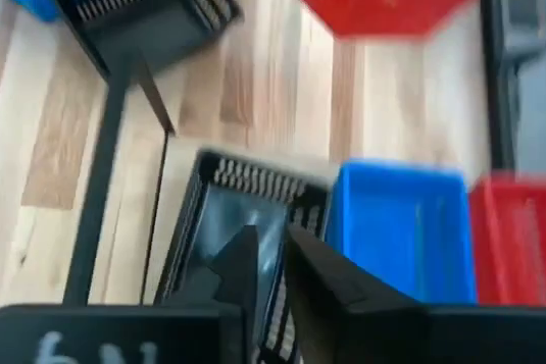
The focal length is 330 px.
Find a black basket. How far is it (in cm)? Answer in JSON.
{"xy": [240, 194], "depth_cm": 30.3}
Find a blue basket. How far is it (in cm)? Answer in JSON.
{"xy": [399, 226], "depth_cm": 32.8}
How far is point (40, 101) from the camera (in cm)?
32.9
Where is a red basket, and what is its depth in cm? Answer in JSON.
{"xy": [514, 204], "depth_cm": 34.0}
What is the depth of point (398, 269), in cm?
31.8
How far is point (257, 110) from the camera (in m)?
0.374
